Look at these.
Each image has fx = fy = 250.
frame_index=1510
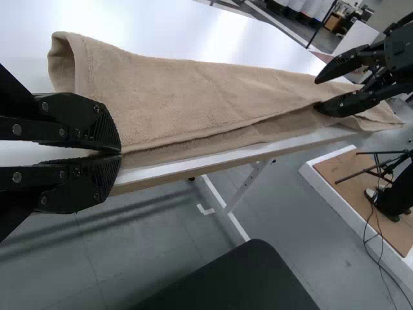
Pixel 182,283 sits 63.6 centimetres from the camera.
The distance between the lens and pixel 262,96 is 38.8 centimetres.
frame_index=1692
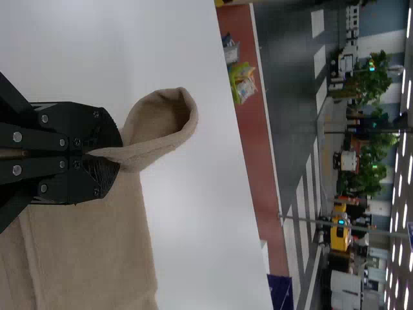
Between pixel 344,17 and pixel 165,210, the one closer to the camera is pixel 165,210.
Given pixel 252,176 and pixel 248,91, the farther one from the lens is pixel 252,176.
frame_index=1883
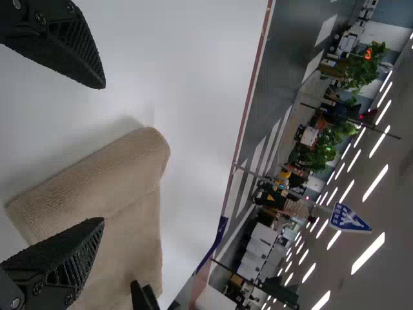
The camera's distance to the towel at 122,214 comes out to 35.8 centimetres.
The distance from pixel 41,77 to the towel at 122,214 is 21.5 centimetres.
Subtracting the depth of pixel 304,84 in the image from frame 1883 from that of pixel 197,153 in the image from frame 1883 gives -587.6 centimetres.
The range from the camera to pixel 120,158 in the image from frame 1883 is 30.0 centimetres.
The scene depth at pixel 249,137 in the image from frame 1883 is 416.5 centimetres.
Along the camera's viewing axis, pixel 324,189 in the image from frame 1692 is 715.0 centimetres out.
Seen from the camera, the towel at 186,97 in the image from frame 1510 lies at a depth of 30.6 centimetres.
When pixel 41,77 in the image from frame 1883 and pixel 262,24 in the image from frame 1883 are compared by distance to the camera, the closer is pixel 41,77 in the image from frame 1883.
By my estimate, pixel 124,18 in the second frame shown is 33.6 centimetres from the camera.
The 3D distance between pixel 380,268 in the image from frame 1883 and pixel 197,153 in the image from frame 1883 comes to 527.1 centimetres.
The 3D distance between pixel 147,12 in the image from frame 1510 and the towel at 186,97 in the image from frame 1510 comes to 32.5 centimetres.
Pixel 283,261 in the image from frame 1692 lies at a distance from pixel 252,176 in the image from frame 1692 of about 204.7 centimetres.
